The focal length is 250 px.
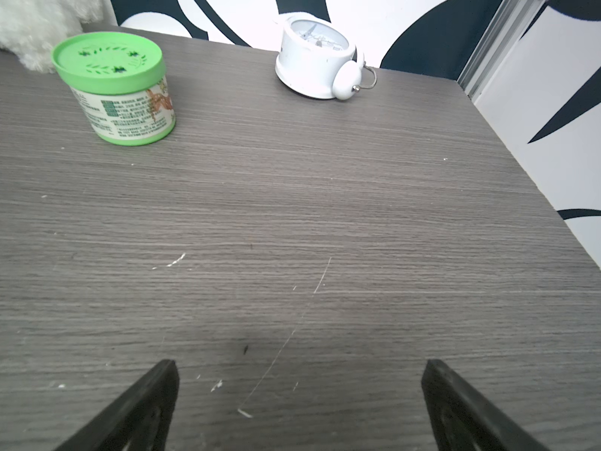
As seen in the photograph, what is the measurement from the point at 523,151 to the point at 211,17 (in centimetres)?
48.0

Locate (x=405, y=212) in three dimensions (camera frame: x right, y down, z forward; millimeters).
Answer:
(91, -11, 215)

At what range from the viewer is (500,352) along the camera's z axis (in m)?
0.155

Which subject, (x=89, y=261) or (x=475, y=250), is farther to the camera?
(x=475, y=250)

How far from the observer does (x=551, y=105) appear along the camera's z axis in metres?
0.320

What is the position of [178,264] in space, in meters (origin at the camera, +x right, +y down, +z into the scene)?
(-0.076, 0.022, 0.159)

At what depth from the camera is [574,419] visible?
13.9 cm

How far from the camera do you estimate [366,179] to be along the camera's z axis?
0.232 meters

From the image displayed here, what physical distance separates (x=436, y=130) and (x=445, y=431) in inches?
11.94

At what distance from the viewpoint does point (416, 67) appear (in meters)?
0.420

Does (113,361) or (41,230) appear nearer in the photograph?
(113,361)

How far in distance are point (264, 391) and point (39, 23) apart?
0.337 meters

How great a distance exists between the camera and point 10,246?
15.3 centimetres

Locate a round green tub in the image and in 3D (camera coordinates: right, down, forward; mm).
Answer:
[113, 90], at (-127, -86, 177)

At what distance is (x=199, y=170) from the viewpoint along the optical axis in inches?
8.15

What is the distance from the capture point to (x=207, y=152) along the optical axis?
0.220 metres

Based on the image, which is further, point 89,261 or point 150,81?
point 150,81

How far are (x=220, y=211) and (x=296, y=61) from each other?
19.2cm

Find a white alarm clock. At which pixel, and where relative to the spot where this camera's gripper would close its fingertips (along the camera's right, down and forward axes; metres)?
(318,64), offset (0.017, -0.215, 0.182)
